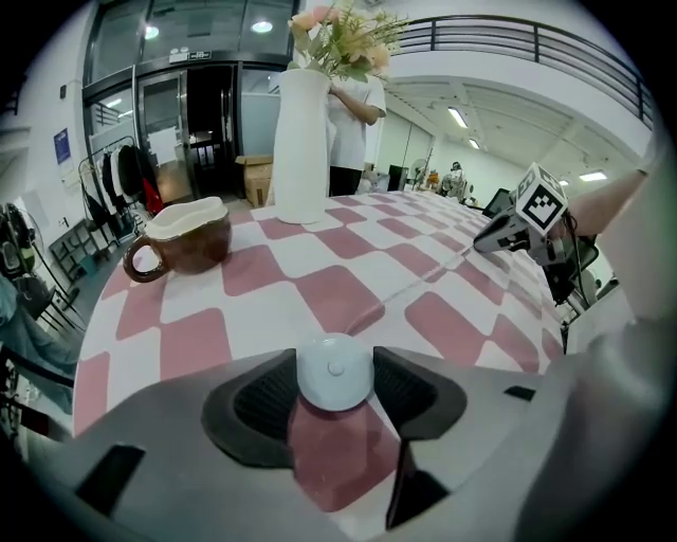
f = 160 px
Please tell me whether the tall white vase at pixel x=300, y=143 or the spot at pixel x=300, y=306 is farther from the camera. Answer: The tall white vase at pixel x=300, y=143 is farther.
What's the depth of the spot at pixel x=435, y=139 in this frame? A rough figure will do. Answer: It's about 376 cm away.
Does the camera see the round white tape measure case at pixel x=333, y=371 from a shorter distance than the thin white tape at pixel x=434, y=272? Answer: Yes
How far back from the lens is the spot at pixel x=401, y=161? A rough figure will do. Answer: That's 393 cm.
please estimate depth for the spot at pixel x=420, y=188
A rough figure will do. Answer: The depth is 408 cm.
